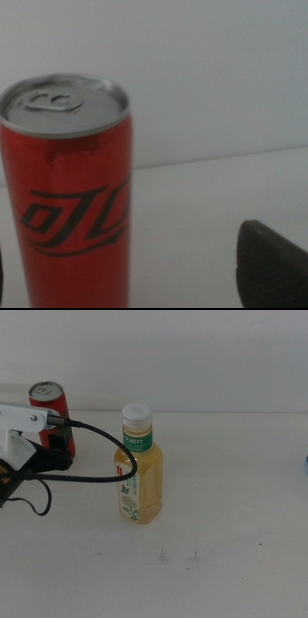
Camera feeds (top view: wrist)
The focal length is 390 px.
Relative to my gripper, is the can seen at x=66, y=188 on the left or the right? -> left
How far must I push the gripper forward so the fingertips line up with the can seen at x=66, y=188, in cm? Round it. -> 7 centimeters
